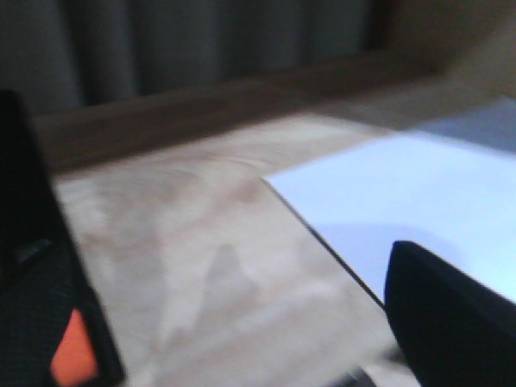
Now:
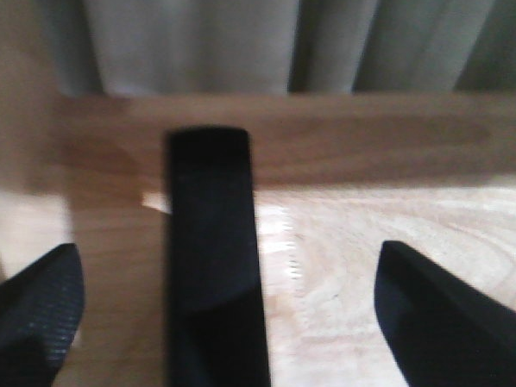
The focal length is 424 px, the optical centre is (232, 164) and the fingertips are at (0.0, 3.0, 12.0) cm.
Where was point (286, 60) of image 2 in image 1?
[70, 84]
